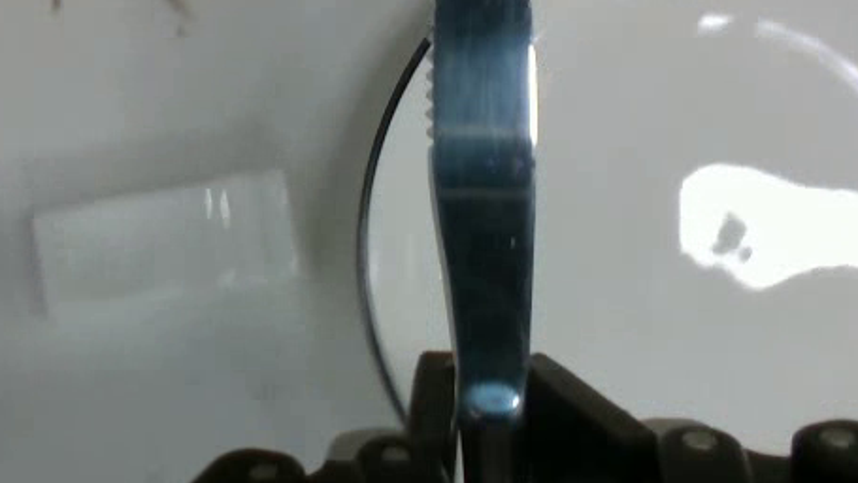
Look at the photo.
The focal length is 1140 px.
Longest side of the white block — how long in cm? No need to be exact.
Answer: ~7cm
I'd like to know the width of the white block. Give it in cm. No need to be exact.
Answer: ~3cm
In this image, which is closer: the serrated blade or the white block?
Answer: the serrated blade
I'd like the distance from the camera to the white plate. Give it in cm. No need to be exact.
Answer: ~31cm
